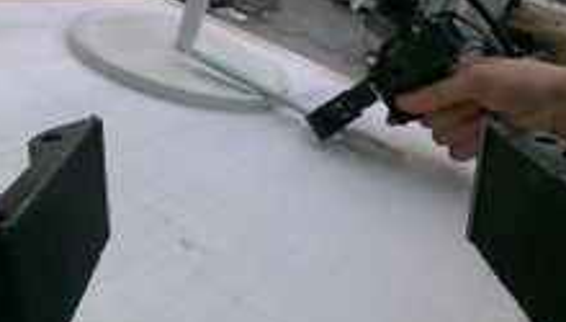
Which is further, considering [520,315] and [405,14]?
[405,14]

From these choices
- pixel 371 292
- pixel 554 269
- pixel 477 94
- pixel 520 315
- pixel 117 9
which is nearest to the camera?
pixel 554 269

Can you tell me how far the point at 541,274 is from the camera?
0.091 metres

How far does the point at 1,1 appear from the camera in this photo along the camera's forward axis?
51.7 centimetres

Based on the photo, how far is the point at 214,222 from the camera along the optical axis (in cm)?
31.2

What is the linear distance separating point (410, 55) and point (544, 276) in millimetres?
351

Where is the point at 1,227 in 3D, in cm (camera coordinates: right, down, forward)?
(-3.4, 0.8, 6.5)

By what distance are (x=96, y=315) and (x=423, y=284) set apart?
18.9 centimetres

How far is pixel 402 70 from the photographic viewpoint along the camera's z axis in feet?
1.412

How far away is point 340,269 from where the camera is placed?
315mm

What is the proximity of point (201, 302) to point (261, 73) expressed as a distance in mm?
328

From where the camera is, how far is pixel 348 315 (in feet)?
0.924

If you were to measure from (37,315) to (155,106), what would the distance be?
0.361 m

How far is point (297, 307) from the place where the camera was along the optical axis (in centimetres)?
27.2

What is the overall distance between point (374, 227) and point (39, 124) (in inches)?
8.80

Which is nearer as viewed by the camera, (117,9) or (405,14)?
(405,14)

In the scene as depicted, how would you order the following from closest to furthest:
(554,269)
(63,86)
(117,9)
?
1. (554,269)
2. (63,86)
3. (117,9)

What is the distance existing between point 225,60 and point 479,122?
242 mm

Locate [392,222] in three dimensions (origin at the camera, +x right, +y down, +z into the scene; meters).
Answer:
(0.073, 0.041, 0.387)

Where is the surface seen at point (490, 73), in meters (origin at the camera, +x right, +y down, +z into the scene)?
(0.154, -0.066, 0.429)

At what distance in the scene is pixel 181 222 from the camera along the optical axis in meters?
0.300

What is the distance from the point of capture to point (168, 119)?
0.409 m

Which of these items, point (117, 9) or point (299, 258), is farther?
point (117, 9)
